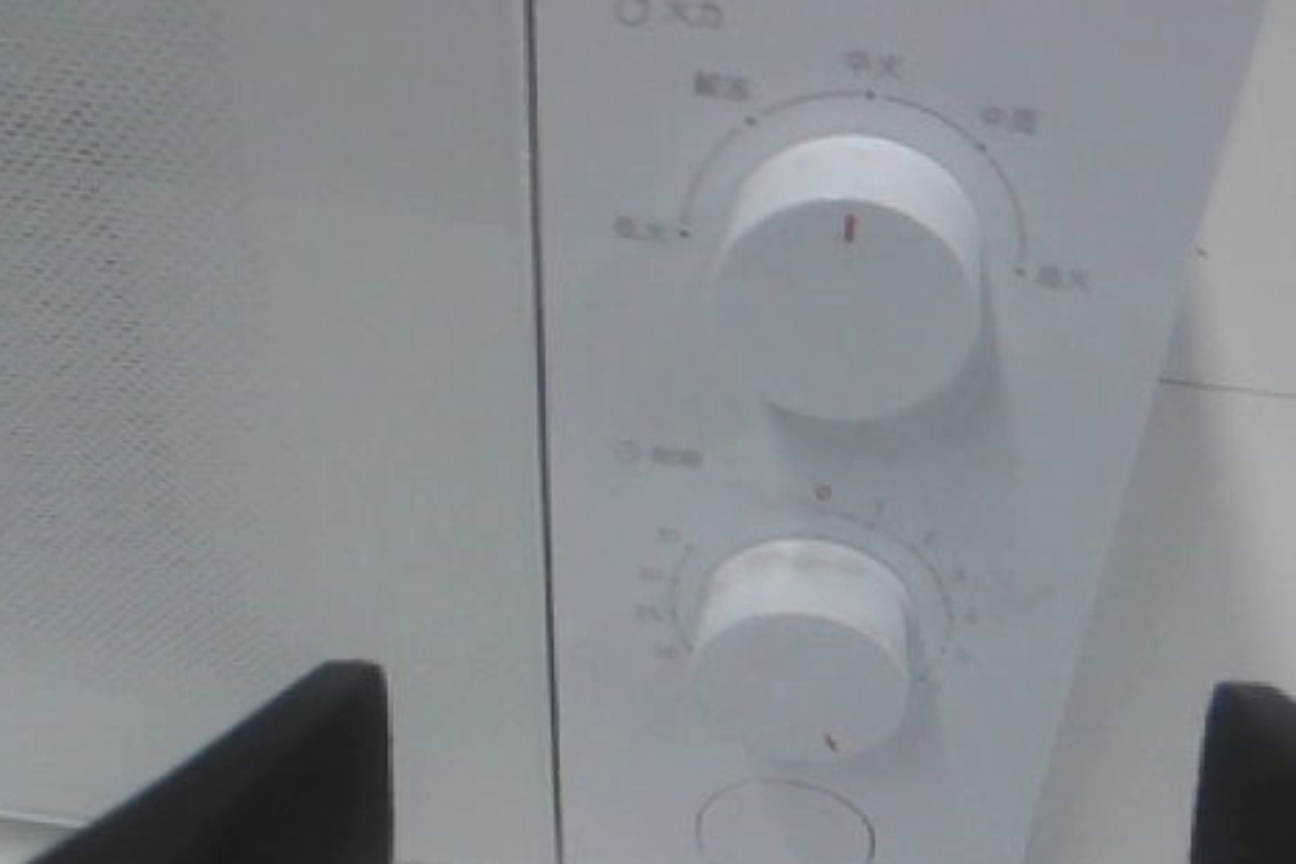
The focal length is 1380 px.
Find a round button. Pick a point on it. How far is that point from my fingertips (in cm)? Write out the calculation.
Where the fingertips would meet: pixel (811, 770), depth ≈ 12.0 cm
Round button: pixel (848, 264), depth ≈ 17.8 cm
Ahead = object depth − fingertip depth = 17.8 − 12.0 = 5.8 cm
Right of the fingertips ≈ 0.5 cm
Down from the fingertips ≈ -5.0 cm
Straight-line distance = √(ahead² + right² + down²) = √(5.8² + 0.5² + (-5.0)²) = 7.7 cm
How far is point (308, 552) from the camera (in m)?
0.241
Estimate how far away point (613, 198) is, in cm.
19.3
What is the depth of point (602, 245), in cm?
19.8
